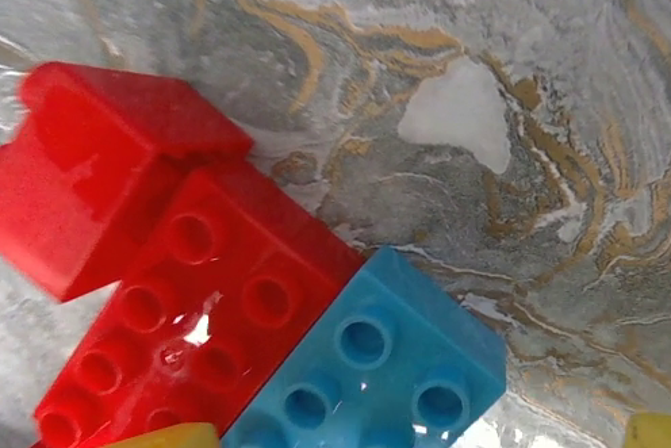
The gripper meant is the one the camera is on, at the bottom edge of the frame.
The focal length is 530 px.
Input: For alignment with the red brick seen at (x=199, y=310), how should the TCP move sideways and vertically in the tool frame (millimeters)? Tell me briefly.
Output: Approximately 38 millimetres to the left and 22 millimetres up.
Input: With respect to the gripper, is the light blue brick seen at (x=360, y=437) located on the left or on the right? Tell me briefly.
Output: Left, that's it.
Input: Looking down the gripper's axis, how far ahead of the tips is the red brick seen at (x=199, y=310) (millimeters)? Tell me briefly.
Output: Something like 8 millimetres.
